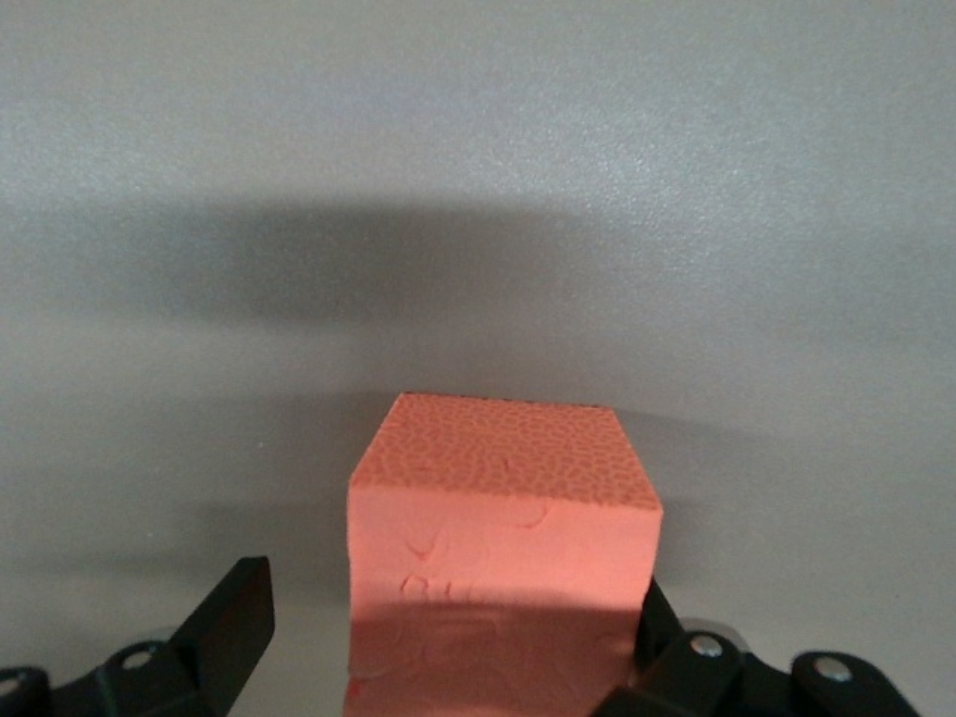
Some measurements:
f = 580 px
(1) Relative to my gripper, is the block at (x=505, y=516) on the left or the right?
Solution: Right.
